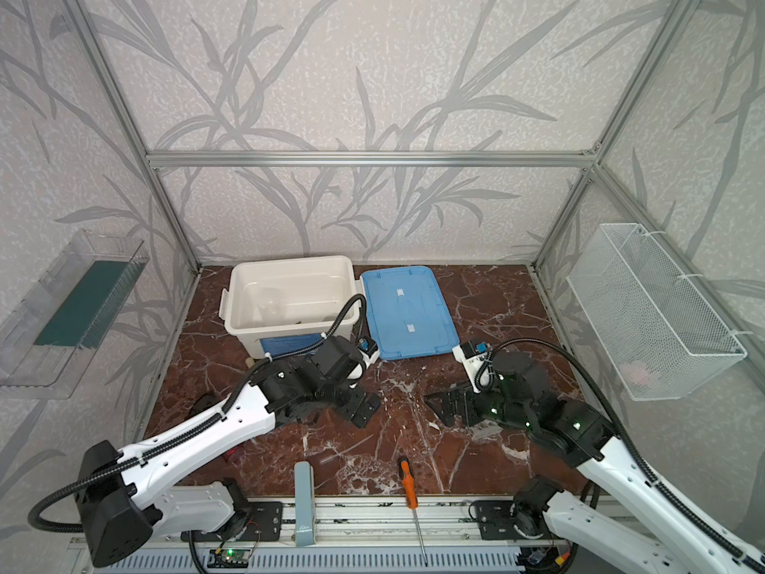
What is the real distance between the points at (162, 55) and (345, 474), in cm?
101.4
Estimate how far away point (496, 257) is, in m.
1.28
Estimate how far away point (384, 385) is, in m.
0.96
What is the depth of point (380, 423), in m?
0.89
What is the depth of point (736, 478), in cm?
64.1
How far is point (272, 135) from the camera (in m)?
0.94
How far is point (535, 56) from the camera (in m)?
0.81
